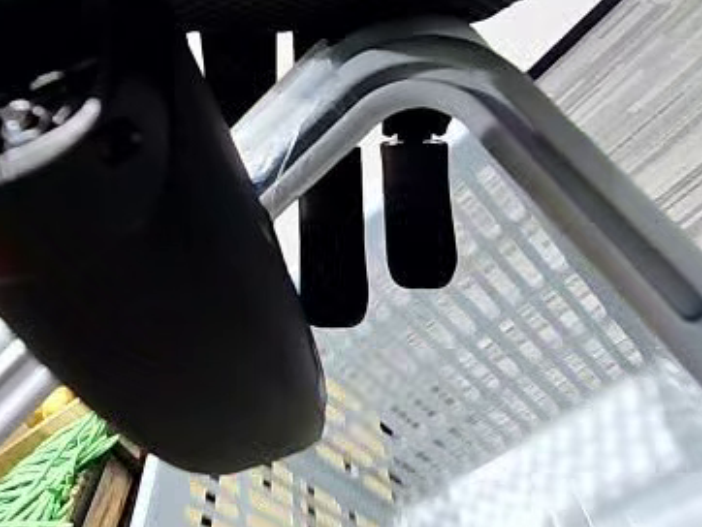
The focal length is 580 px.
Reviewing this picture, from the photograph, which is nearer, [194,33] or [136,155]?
[136,155]

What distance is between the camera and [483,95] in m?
0.088

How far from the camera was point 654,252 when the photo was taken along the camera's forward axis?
0.087 m

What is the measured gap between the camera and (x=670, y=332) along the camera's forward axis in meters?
0.091

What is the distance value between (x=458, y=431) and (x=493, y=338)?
0.222ft

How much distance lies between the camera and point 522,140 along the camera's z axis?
0.293ft

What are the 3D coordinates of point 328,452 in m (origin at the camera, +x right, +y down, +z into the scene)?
(-0.016, 0.118, 0.379)

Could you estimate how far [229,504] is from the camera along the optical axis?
32.3 cm

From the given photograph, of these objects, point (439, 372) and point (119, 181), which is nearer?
point (119, 181)

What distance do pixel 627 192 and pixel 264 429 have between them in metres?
0.063

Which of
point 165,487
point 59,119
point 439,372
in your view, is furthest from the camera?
point 439,372

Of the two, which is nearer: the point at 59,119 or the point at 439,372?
the point at 59,119

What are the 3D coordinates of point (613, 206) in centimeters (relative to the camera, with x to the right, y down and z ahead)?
(3.7, -0.9, 8.9)

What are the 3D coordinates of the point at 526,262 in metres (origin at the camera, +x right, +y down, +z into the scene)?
(0.102, -0.002, 0.364)

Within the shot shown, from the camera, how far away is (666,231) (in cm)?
9.0

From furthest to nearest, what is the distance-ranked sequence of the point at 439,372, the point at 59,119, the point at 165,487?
1. the point at 439,372
2. the point at 165,487
3. the point at 59,119

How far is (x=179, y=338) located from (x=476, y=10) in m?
0.064

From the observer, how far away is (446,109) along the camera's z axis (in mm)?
90

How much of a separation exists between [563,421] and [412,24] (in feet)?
1.089

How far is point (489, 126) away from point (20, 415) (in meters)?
0.117

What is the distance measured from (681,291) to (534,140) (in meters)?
0.028

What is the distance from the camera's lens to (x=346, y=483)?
382 mm

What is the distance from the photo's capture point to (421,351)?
35.4 centimetres
